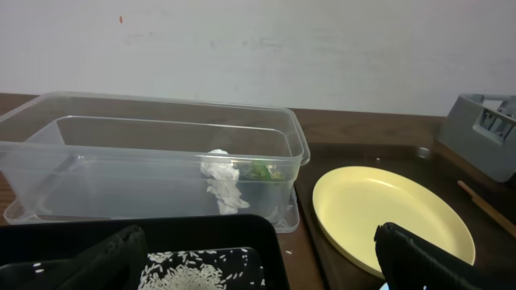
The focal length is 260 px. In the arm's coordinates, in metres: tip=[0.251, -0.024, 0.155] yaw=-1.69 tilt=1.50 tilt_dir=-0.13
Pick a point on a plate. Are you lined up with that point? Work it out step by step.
Plate: pixel (366, 196)
Spot straight below the gripper: below the picture
Gap right in the picture ≈ 0.169 m
Gap up in the picture ≈ 0.215 m
Picture right, in the arm's axes = (cos(yaw), sin(yaw)) = (cos(-1.69), sin(-1.69)) = (-0.119, -0.993)
Picture up, in the arm's axes = (-sin(yaw), cos(yaw)) = (0.993, -0.119)
Move = gap right × picture right + gap up × picture up = 0.169 × (-0.119, -0.993) + 0.215 × (0.993, -0.119) = (0.193, -0.193) m
Target = tip + move = (0.251, -0.024) + (0.193, -0.193) = (0.444, -0.217) m
Length of the move = √(0.193² + (-0.193)²) = 0.273 m
Lined up (within 0.02 m)? 0.273 ≥ 0.02, so no
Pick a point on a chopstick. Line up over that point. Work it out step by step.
Chopstick: pixel (480, 202)
Spot straight below the gripper: below the picture
Gap right in the picture ≈ 0.343 m
Gap up in the picture ≈ 0.221 m
Picture right, in the arm's axes = (cos(yaw), sin(yaw)) = (cos(-1.69), sin(-1.69)) = (-0.119, -0.993)
Picture up, in the arm's axes = (-sin(yaw), cos(yaw)) = (0.993, -0.119)
Move = gap right × picture right + gap up × picture up = 0.343 × (-0.119, -0.993) + 0.221 × (0.993, -0.119) = (0.179, -0.367) m
Target = tip + move = (0.251, -0.024) + (0.179, -0.367) = (0.430, -0.391) m
Length of the move = √(0.179² + (-0.367)²) = 0.408 m
Lined up to begin with (within 0.02 m)? 0.408 ≥ 0.02, so no
